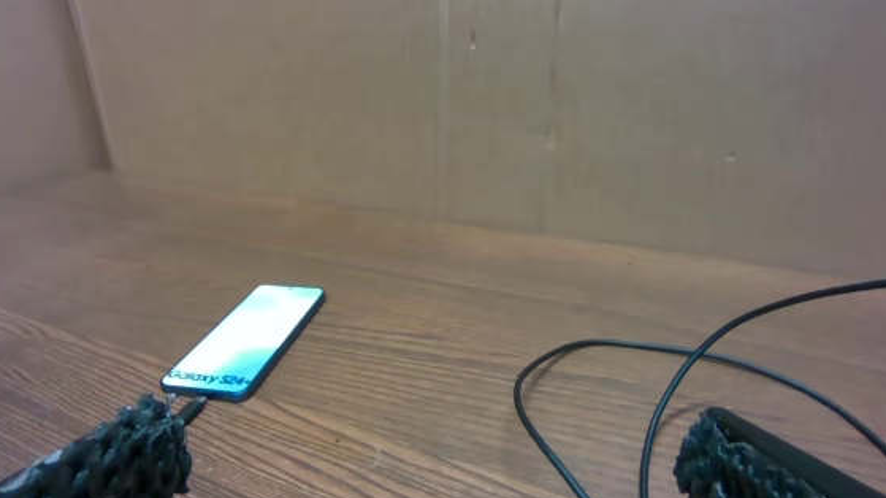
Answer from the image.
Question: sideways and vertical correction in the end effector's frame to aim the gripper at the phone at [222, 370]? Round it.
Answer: Left 18 cm, then down 19 cm.

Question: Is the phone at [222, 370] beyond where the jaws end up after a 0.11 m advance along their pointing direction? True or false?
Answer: True.

